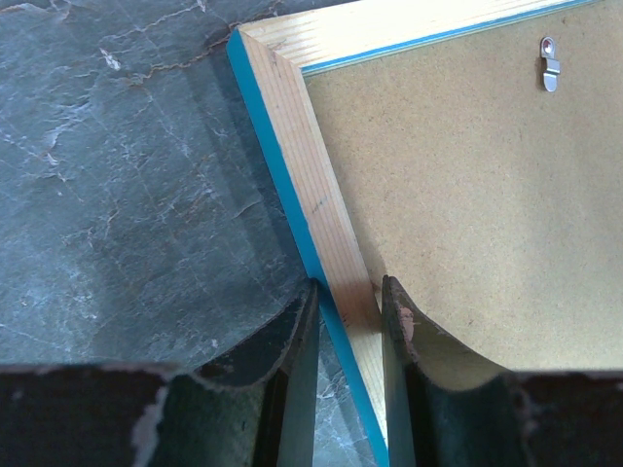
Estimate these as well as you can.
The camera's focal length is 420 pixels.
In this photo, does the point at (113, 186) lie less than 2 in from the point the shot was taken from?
No.
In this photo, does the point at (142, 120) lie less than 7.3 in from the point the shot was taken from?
Yes.
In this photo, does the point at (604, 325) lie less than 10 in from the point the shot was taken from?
Yes.
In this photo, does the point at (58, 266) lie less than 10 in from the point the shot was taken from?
Yes.
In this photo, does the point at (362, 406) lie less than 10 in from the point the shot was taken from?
Yes.
